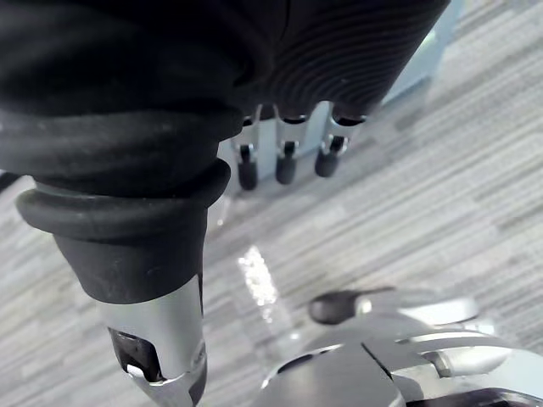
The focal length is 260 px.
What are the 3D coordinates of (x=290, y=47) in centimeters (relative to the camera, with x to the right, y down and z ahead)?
(0.7, -4.6, 7.1)

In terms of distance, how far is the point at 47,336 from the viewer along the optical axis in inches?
31.03

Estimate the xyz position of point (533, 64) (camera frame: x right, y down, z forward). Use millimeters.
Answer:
(524, -294, 482)

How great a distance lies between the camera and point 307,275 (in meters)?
0.56

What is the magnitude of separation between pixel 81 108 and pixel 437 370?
19.3 centimetres

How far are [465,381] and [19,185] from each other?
4.501ft

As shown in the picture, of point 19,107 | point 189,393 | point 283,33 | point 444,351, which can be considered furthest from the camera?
point 444,351

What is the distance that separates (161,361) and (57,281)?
3.256 feet

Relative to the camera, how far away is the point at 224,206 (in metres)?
0.67

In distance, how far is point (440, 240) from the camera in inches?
19.14

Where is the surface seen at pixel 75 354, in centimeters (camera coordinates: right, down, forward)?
(-54.0, 40.0, 73.8)

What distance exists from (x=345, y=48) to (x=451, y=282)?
53.6 cm

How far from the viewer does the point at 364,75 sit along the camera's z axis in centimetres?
8.9

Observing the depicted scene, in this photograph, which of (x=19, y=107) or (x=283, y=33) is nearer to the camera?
(x=19, y=107)

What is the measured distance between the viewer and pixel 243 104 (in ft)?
0.22

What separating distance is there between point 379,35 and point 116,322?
0.340ft

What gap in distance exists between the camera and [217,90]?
5.3 cm

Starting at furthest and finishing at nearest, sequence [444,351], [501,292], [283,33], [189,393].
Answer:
[501,292]
[444,351]
[189,393]
[283,33]

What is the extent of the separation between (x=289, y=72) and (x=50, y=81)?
66 mm

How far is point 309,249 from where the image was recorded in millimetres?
568

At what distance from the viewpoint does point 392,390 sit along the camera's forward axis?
0.402 feet

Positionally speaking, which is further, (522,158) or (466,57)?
(466,57)

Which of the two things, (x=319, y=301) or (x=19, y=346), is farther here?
(x=19, y=346)
